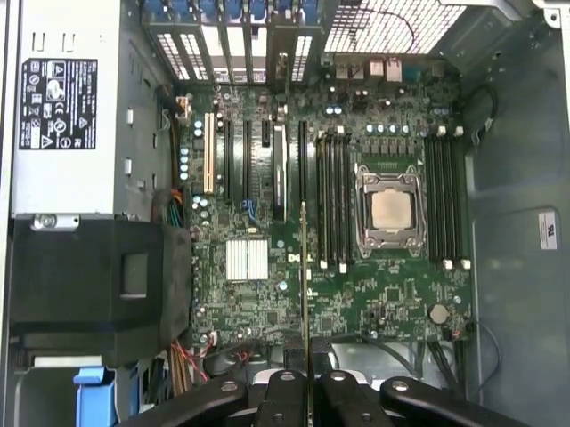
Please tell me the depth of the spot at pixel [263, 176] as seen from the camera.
It's 389 mm away.
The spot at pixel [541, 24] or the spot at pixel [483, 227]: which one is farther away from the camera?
The spot at pixel [483, 227] lies farther out.
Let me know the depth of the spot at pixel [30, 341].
233 mm or so.
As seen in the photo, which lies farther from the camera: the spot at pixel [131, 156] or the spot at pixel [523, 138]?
The spot at pixel [523, 138] is more distant.
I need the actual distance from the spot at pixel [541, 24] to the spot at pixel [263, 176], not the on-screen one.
Just about 273 mm.
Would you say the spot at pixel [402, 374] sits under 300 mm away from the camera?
No.
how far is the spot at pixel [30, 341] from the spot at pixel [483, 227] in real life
They're about 414 mm apart.
